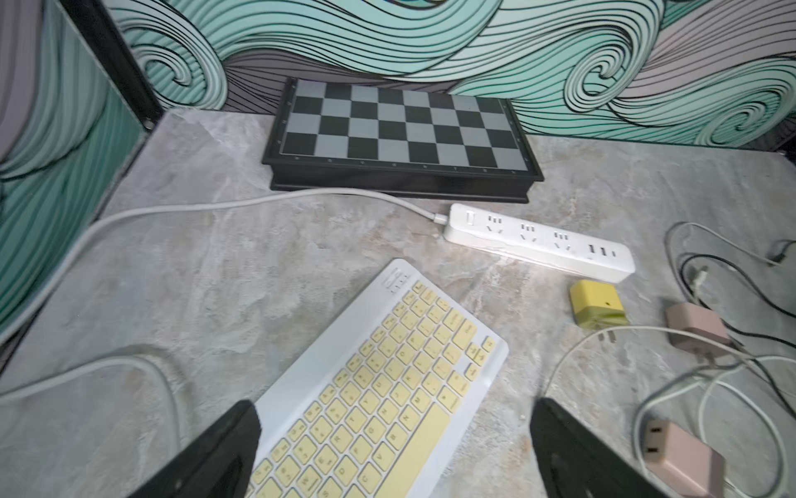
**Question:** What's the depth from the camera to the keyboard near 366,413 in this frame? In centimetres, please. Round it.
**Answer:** 25 centimetres.

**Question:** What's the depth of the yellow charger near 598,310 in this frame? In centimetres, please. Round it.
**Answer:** 29 centimetres.

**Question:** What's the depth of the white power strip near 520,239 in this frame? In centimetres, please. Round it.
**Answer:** 34 centimetres.

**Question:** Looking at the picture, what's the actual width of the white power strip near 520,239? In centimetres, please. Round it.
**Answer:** 5 centimetres.

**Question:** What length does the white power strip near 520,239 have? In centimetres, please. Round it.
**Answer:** 23 centimetres.

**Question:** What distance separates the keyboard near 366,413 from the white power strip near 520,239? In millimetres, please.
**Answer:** 248 millimetres.

